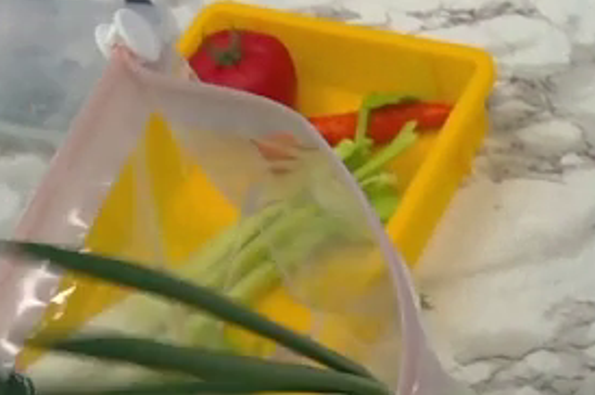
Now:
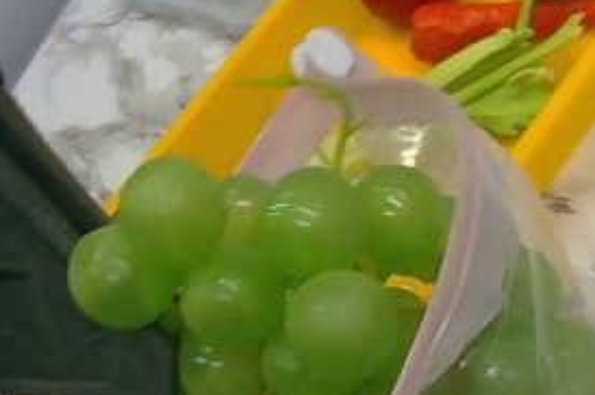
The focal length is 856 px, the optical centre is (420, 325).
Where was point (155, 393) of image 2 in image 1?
moved
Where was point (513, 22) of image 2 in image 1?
[352, 133]
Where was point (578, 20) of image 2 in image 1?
[412, 127]
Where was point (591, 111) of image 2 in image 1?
[435, 212]
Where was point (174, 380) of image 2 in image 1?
moved
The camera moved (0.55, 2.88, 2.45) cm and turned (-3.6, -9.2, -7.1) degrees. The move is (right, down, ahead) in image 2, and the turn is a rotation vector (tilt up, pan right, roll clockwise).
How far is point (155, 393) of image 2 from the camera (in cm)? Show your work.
In image 1: it moved, so can't triangulate
Depth ≈ 16.1 cm
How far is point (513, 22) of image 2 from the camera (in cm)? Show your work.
In image 1: (352, 133)
Lens distortion: small
Corrected for the turn = (352, 133) rotated by (3.6, 9.2, 7.1) degrees = (518, 77)
Disparity in y = 77 - 22 = 55 px
Pixels from centre = 77 - 325 = -248 px
Depth = (focal length * move down - pixels from centre * move ahead) / disparity = (856 * 2.88 - (-248) * 2.45) / 55 = (2465.28 - (-607.6)) / 55 = 3072.88 / 55 = 55.9 cm
